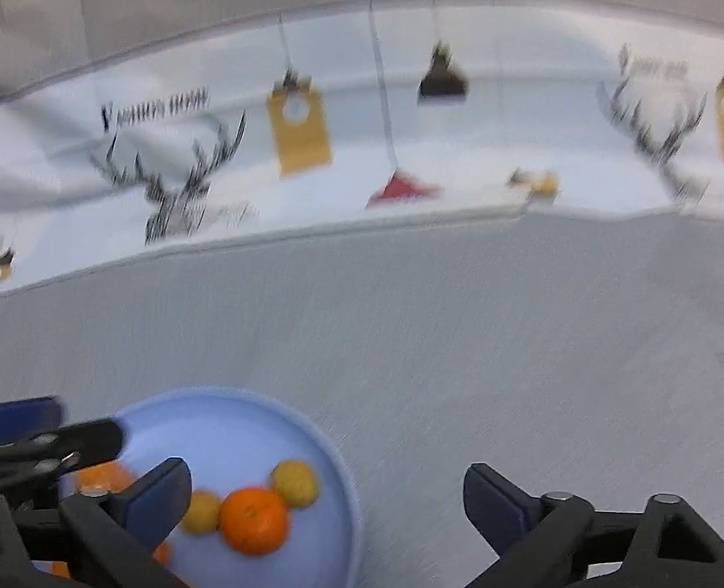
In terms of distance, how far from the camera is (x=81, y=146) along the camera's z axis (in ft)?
1.636

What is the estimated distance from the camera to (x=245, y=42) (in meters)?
0.489

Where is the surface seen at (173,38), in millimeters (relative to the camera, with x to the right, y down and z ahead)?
(-204, -296, 472)

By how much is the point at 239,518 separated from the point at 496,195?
41.5 centimetres

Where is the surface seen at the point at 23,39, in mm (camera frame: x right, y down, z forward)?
(-391, -324, 427)

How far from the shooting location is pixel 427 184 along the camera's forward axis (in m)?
0.537

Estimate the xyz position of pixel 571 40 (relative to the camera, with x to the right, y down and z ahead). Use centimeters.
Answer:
(25.9, -31.7, 50.9)

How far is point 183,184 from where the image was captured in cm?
55.0

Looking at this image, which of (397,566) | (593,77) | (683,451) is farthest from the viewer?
(593,77)

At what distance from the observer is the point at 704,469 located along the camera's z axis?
0.852 feet

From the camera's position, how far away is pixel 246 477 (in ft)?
0.908

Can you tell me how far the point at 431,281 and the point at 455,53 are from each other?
293 mm

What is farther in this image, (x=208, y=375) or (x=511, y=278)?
(x=511, y=278)

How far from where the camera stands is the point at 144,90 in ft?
1.609

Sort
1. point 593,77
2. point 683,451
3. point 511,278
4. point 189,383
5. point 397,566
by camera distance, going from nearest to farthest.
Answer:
point 397,566 → point 683,451 → point 189,383 → point 511,278 → point 593,77

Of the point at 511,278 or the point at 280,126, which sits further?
the point at 280,126

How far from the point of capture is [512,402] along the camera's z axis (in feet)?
1.042

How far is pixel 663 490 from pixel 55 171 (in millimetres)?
680

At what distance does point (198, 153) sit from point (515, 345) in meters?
0.408

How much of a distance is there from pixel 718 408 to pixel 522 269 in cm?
20.7

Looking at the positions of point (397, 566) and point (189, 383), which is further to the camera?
point (189, 383)

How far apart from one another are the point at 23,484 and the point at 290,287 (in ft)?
1.017

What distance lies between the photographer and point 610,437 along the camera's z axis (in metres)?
0.290
